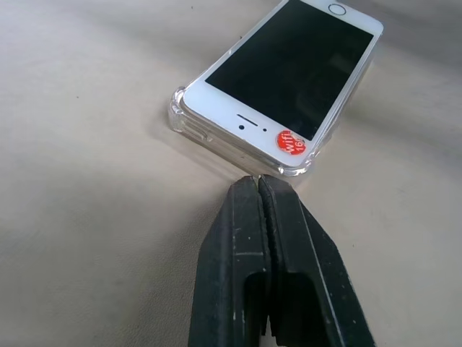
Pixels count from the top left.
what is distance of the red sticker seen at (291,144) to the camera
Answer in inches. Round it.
4 inches

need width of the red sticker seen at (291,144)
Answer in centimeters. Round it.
1 centimeter

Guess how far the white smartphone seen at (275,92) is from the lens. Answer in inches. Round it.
5 inches

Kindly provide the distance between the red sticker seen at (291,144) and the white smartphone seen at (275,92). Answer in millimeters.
27 millimeters

